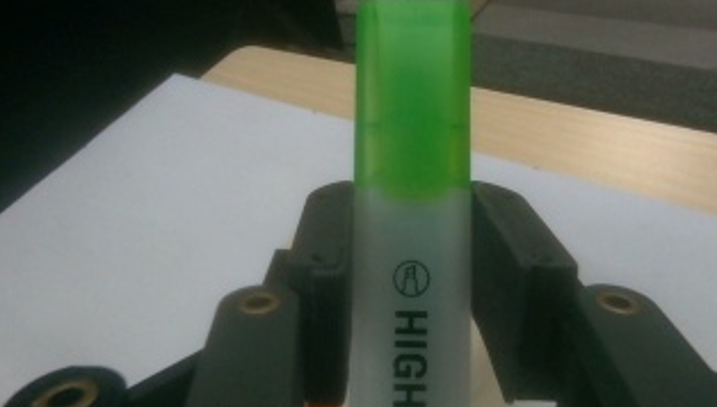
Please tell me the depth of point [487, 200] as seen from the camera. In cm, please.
9
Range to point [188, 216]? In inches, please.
15
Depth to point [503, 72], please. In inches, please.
61
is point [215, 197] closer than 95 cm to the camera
yes
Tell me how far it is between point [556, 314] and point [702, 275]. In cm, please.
26
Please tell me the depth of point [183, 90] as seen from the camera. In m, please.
0.51
